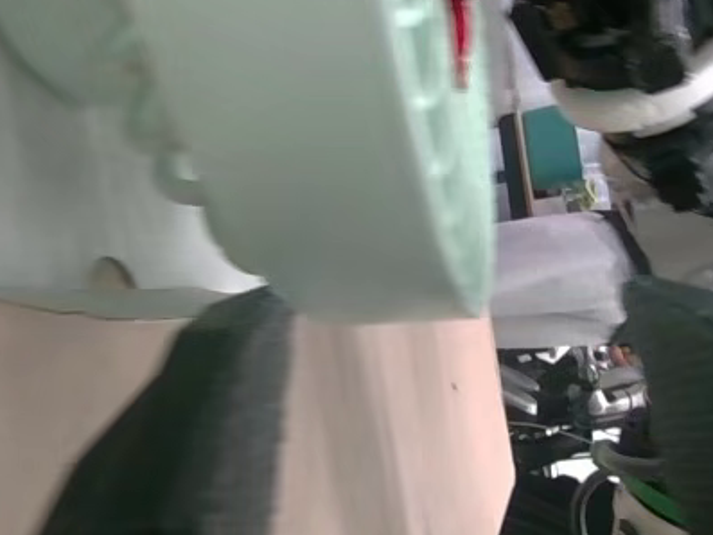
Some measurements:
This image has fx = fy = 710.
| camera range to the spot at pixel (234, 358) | 0.078m. |
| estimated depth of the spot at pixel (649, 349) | 0.087m. |
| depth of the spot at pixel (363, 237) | 0.076m. |
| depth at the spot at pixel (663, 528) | 0.305m. |
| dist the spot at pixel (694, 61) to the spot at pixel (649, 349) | 0.137m. |
